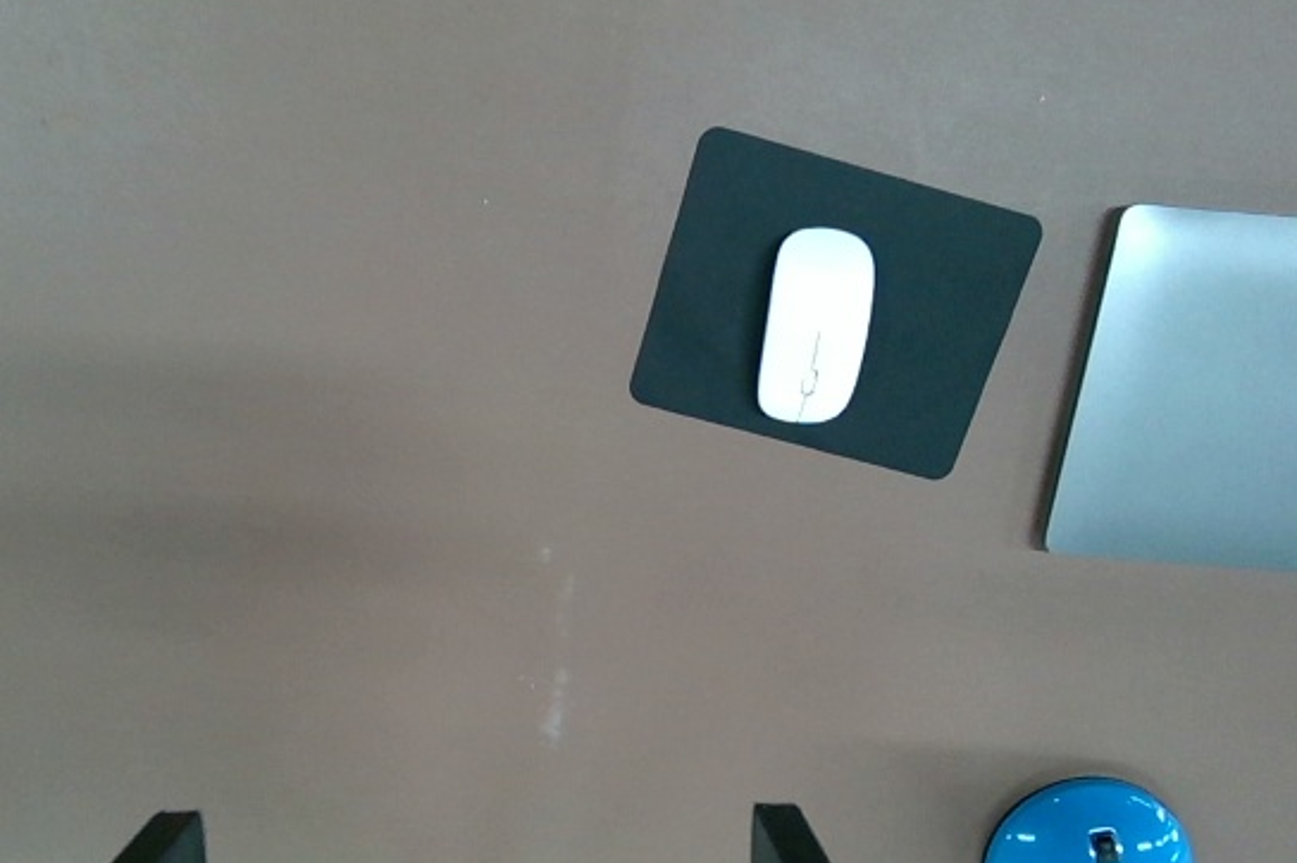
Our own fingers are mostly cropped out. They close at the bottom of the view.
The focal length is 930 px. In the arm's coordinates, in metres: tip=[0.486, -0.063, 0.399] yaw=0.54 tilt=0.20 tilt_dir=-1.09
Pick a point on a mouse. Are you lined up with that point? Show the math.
Mouse: at (823, 272)
Spot straight below the gripper: (531, 384)
Offset right in the picture ≈ 0.166 m
Offset up in the picture ≈ 0.065 m
Picture right, in the arm's axes = (cos(yaw), sin(yaw)) = (cos(0.54), sin(0.54)) = (0.858, 0.514)
Picture up, in the arm's axes = (-sin(yaw), cos(yaw)) = (-0.514, 0.858)
Move = offset right · picture right + offset up · picture up = 0.166 · (0.858, 0.514) + 0.065 · (-0.514, 0.858) = (0.109, 0.141) m
New position = tip + move = (0.486, -0.063) + (0.109, 0.141) = (0.595, 0.078) m
Length of the move = √(0.109² + 0.141²) = 0.178 m
Lined up (within 0.02 m)? 0.178 ≥ 0.02, so no
